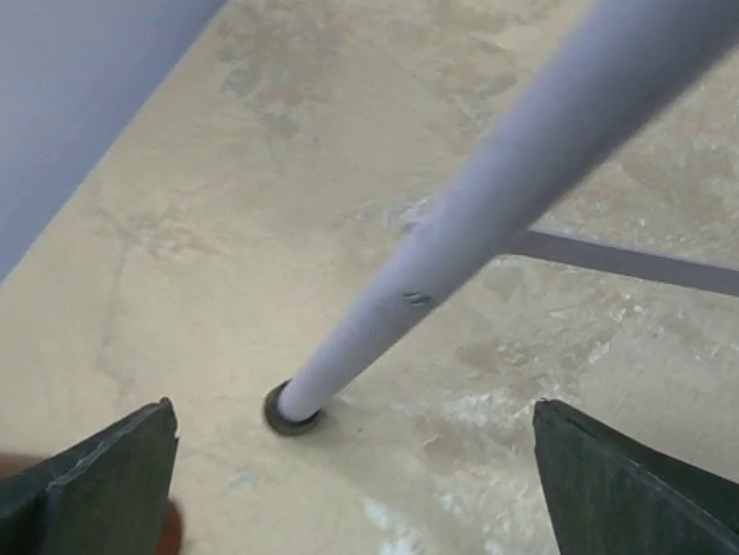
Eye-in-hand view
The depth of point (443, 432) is 24.2 centimetres.
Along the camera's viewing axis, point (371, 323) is 14.5 centimetres out.
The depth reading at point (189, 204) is 35.0 centimetres.
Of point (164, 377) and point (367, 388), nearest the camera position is point (367, 388).
